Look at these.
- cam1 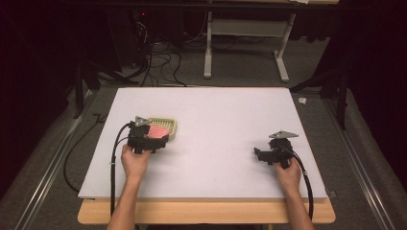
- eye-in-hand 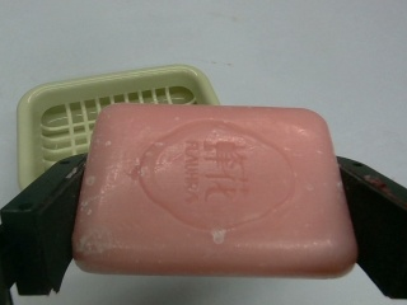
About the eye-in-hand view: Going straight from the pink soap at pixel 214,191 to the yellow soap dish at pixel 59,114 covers 14.3 centimeters.
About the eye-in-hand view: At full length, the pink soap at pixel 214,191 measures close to 7.3 centimeters.
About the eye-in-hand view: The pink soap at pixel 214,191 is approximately 4.8 centimeters in width.
